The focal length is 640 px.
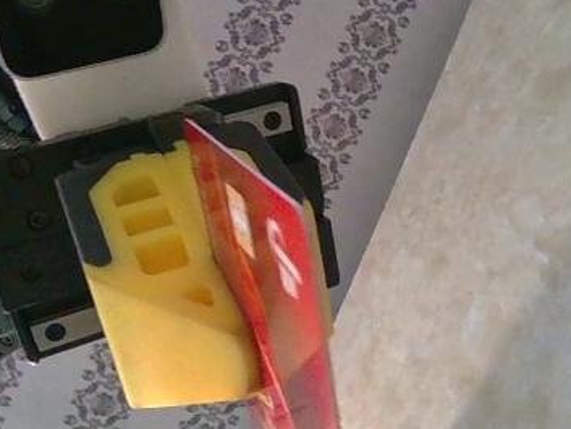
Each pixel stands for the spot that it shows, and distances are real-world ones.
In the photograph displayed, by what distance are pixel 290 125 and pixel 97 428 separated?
675mm

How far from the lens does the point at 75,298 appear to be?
0.628 ft

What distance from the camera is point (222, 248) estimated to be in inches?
4.82

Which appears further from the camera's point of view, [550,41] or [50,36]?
[550,41]

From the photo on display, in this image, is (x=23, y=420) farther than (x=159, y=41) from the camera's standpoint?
Yes

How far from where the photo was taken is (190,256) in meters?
0.131

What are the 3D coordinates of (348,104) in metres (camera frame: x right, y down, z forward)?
(0.077, -0.134, 0.782)

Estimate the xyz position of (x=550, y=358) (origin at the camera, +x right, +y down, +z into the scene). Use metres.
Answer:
(0.168, 0.091, 0.401)

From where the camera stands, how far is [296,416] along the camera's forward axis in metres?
0.104

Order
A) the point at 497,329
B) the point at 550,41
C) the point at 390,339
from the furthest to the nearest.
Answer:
the point at 390,339 → the point at 550,41 → the point at 497,329

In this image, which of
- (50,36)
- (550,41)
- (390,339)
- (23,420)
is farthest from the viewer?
(23,420)

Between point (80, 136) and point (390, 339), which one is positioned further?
point (390, 339)

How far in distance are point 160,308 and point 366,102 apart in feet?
2.277

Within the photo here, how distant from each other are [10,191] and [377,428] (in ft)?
1.526

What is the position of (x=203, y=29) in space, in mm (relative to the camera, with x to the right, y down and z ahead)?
(-95, -211, 735)

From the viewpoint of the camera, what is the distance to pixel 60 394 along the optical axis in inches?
29.61

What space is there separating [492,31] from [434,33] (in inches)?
6.12

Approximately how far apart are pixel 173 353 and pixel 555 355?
1.117ft

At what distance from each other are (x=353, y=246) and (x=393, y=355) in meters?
0.235

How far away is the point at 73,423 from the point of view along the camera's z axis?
76.0 centimetres

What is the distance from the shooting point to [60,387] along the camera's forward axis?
0.751 meters

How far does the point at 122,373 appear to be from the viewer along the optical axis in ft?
0.427

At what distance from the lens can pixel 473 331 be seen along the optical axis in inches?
19.15
